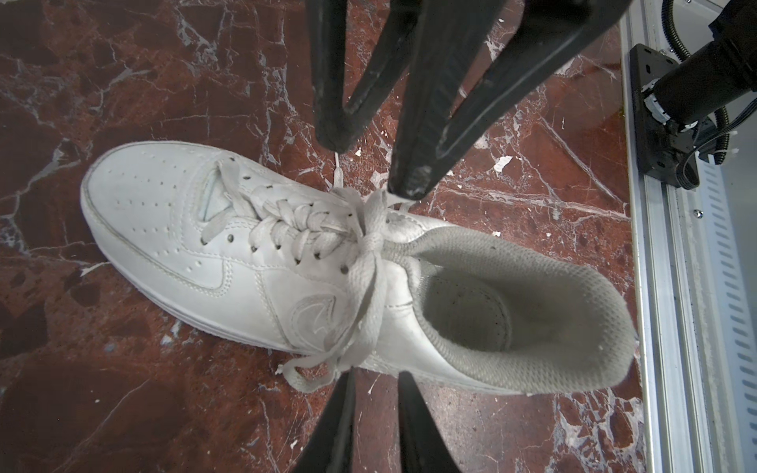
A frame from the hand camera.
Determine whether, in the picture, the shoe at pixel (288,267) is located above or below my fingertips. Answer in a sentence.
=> The shoe at pixel (288,267) appears above the fingertips in the picture.
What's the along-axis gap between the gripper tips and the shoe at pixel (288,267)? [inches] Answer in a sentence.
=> Moving straight along its axis, the tool tip reaches the level of the shoe at pixel (288,267) after 1.9 inches.
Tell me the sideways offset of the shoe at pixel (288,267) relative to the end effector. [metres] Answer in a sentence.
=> Laterally, the shoe at pixel (288,267) lies away from the gripper tips by 0.042 metres to the left.
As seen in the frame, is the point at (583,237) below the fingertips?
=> No.
